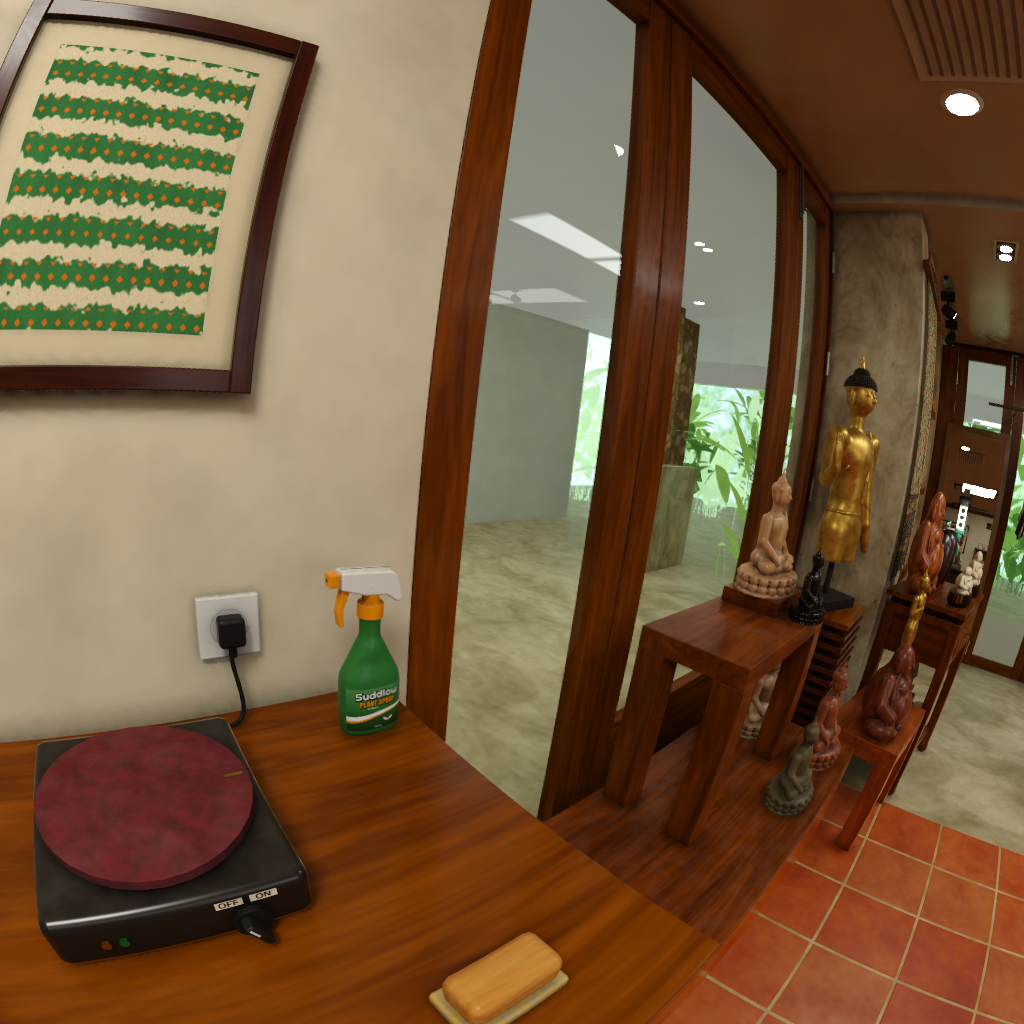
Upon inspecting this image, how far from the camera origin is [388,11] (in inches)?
19.90

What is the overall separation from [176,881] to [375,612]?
1.249ft

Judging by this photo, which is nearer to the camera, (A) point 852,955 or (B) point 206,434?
(B) point 206,434

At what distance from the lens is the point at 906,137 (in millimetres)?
1094

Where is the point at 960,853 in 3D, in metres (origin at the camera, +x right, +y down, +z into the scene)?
(1.712, 1.304, 1.197)

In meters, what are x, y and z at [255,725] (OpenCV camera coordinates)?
(-0.335, 0.278, 0.598)

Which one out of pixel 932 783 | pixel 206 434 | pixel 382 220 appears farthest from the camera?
pixel 932 783

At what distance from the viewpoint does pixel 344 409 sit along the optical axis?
0.647 m

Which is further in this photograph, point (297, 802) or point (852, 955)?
point (852, 955)

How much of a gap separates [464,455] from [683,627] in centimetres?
62.3

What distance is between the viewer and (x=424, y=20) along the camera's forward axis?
1.783ft

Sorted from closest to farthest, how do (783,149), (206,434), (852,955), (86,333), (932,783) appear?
(86,333)
(206,434)
(852,955)
(783,149)
(932,783)

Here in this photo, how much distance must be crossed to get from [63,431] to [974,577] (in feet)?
9.247

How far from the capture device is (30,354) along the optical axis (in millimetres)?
367

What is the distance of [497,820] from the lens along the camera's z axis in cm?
50.6

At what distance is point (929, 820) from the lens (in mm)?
1424

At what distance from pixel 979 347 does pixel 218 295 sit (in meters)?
4.566

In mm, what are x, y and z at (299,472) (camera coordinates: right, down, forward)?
(-266, -49, 625)

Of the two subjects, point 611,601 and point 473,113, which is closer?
point 473,113

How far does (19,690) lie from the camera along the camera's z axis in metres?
0.411

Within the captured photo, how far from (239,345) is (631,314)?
741mm

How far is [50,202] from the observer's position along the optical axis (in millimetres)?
332

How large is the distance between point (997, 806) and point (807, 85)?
2.929 metres
